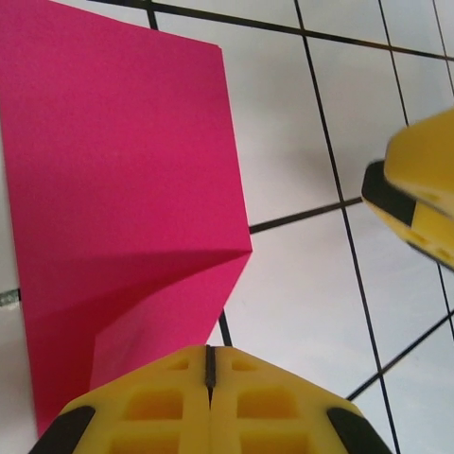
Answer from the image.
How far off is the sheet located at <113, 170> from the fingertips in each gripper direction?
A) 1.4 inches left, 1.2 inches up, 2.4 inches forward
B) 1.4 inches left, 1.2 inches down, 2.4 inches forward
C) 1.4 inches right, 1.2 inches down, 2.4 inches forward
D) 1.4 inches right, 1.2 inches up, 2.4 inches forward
A
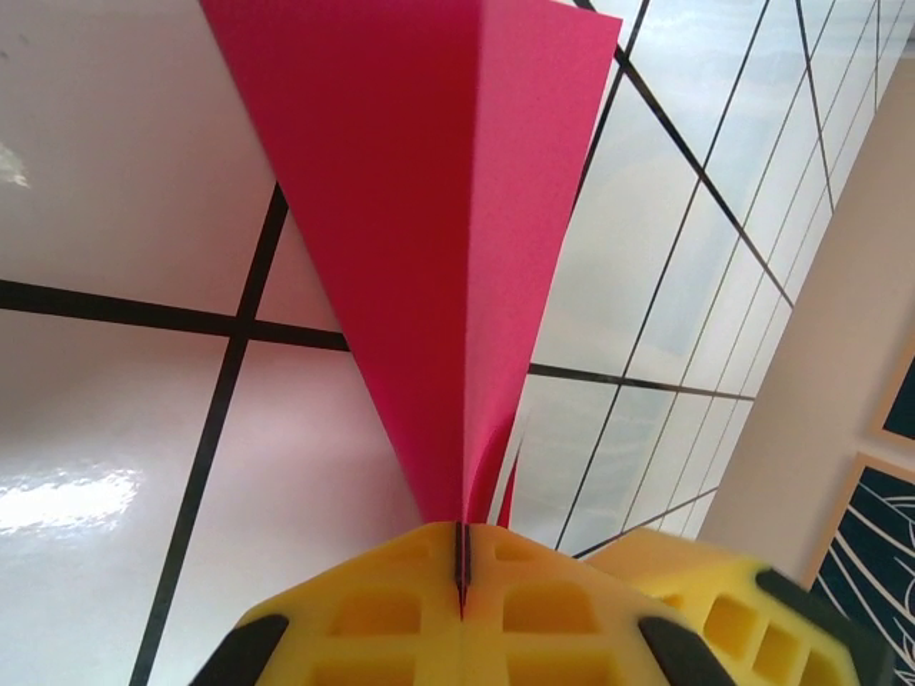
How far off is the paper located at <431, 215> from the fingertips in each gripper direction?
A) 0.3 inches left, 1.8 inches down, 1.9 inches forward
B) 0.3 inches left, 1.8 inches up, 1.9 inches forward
B
